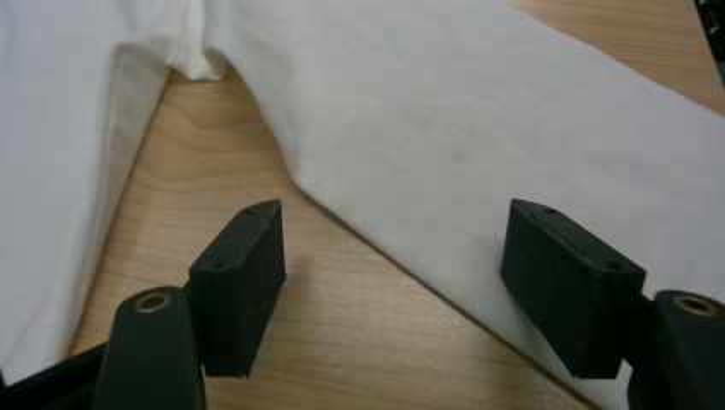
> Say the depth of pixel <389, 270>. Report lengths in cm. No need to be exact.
11 centimeters.
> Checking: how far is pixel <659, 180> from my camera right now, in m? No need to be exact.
0.12 meters.
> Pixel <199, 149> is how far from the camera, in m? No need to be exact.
0.14 meters.
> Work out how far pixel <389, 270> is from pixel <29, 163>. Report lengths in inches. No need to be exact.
5 inches.
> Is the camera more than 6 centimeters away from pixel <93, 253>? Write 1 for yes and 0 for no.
1
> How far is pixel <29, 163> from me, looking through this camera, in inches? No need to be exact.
5 inches.
